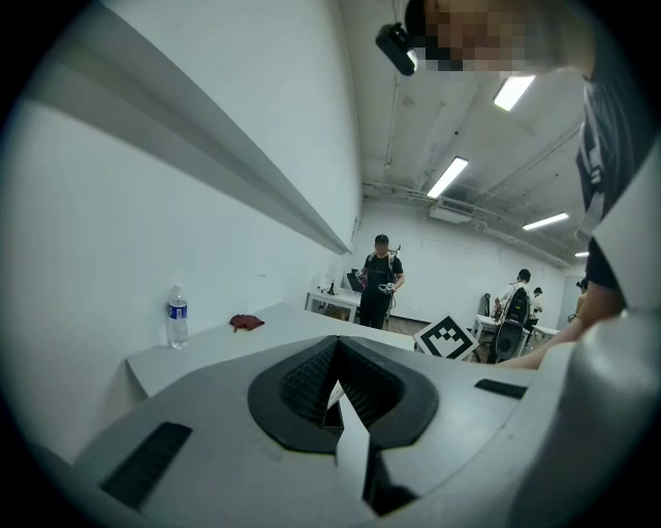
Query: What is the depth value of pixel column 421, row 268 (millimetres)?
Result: Pixel column 421, row 268 sits about 3703 mm away.
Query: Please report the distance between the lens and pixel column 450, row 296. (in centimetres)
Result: Depth: 353.2 cm.
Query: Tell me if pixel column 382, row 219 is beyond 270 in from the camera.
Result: no
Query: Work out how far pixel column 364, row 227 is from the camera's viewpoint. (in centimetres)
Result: Pixel column 364, row 227 sits about 400.4 cm away.
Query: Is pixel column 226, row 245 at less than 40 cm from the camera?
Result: no
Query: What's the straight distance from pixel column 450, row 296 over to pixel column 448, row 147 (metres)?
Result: About 3.500 m, straight-line.
